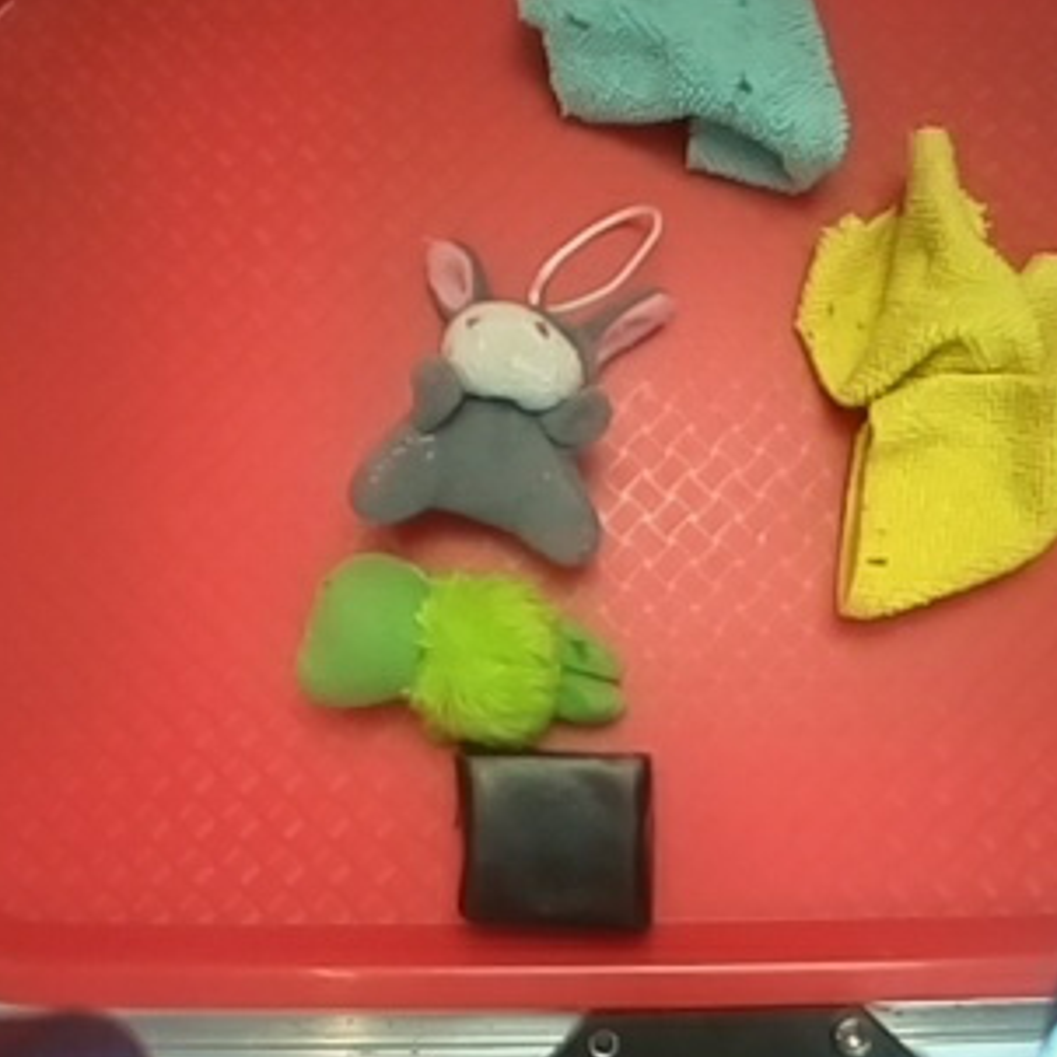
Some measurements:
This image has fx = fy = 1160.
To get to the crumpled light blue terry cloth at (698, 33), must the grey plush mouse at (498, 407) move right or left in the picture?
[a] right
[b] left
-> [a]
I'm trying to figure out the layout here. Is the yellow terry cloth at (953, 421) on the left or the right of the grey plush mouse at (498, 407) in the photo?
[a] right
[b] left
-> [a]
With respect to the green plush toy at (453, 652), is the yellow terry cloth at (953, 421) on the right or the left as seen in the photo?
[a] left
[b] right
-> [b]
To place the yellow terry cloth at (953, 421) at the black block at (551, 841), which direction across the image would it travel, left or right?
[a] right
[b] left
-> [b]
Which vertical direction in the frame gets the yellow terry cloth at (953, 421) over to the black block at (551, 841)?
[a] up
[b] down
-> [b]
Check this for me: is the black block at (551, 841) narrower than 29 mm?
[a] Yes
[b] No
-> [b]
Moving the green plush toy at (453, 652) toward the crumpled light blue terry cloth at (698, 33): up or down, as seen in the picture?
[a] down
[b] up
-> [b]
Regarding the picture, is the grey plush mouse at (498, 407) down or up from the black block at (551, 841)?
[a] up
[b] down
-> [a]
